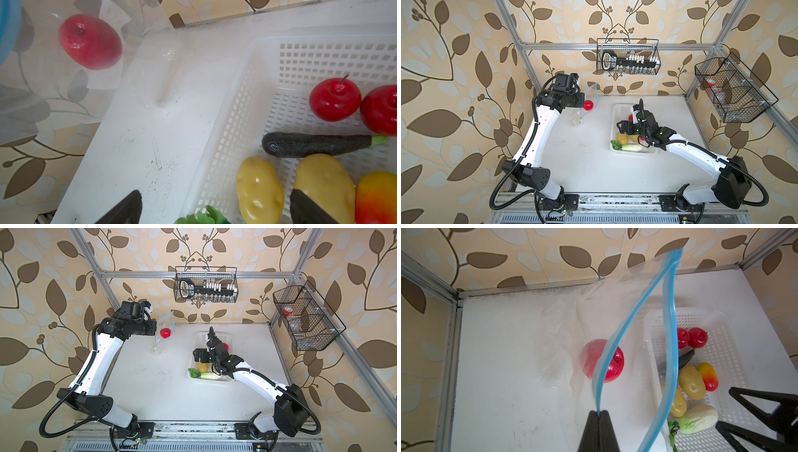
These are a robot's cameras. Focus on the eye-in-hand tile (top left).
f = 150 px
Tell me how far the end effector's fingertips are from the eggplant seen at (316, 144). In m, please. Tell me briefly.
About 0.191 m straight-line.
